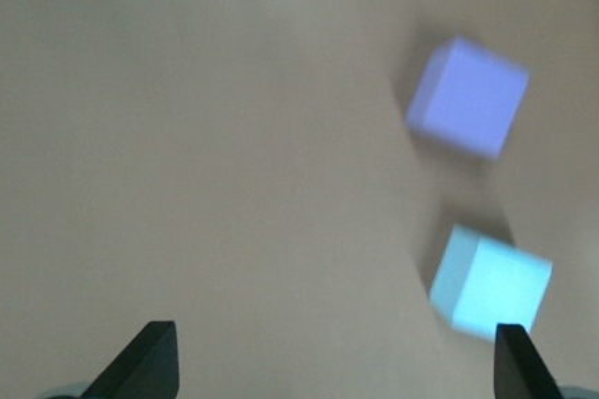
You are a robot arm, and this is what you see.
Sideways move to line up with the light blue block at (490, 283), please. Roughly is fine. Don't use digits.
Right: ten centimetres.

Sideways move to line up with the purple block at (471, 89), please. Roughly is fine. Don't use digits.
Right: eight centimetres.

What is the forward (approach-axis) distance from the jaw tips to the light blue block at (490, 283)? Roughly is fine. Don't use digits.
Twenty-one centimetres.

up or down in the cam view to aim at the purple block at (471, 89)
Up.

